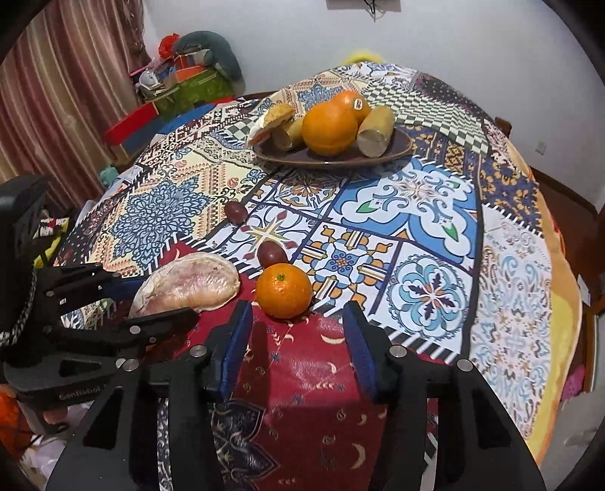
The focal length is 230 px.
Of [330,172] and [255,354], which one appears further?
[330,172]

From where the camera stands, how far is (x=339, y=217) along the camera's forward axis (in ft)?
0.625

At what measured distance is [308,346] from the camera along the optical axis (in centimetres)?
12.6

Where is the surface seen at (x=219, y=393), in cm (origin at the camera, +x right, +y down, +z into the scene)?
(-2.4, 4.4, 6.0)

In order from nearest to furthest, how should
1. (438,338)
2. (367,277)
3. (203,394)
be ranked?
1. (203,394)
2. (438,338)
3. (367,277)

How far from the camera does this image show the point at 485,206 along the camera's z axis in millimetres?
177

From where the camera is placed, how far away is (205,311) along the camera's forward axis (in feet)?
0.494

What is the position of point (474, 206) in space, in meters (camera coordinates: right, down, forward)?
(0.173, -0.043, 0.175)

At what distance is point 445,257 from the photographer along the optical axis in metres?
0.146

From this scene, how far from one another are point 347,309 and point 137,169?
471 mm

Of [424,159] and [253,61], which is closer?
[424,159]

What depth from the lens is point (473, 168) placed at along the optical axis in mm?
216

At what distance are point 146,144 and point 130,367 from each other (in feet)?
3.962

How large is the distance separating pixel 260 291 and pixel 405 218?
4.90 inches

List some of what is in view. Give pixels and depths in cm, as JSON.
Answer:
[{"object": "patterned cloth", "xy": [427, 211], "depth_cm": 17.2}, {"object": "small orange", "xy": [283, 290], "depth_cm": 12.9}, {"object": "dark red fruit", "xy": [272, 254], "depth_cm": 16.1}, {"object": "dark plate", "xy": [397, 149], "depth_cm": 22.0}]

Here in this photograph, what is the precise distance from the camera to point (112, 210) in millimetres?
244

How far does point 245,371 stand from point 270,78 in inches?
69.20

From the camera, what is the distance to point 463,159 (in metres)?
0.223
